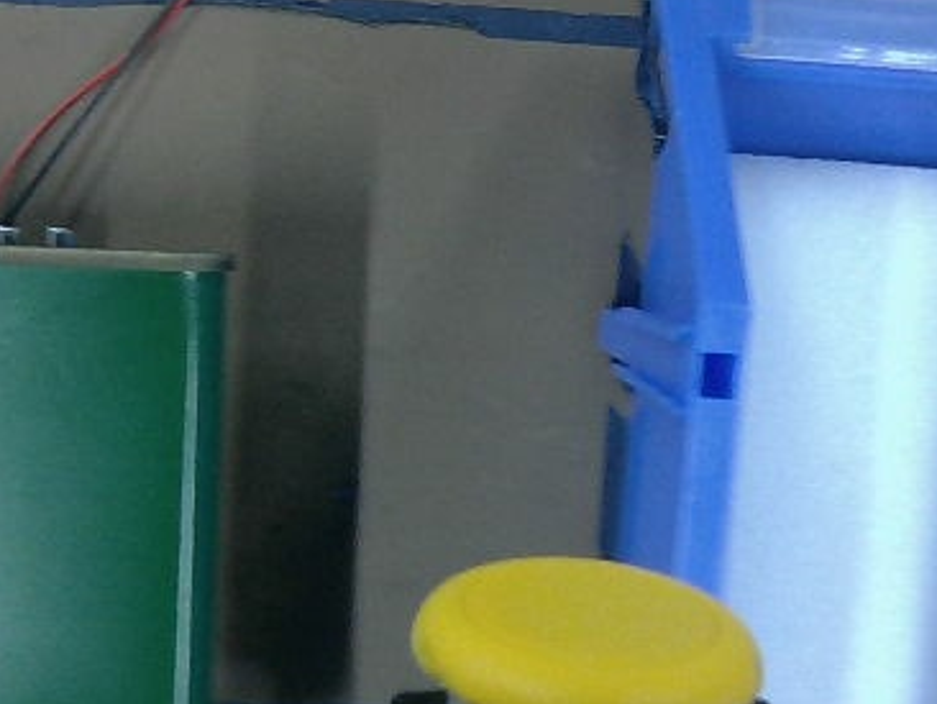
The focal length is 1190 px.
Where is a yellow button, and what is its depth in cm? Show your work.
Pixel: (579, 659)
Endpoints: (418, 660), (759, 660)
Apparent span = 759 − 418 = 341 px
Actual span ≈ 4.1 cm
Depth = focal length × actual span / apparent span = 1190 × 4.1 / 341 = 14.3 cm
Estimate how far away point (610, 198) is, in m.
0.400
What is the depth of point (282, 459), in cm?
40.0
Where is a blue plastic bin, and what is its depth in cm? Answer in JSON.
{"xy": [784, 70], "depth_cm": 33.2}
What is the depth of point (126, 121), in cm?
38.8
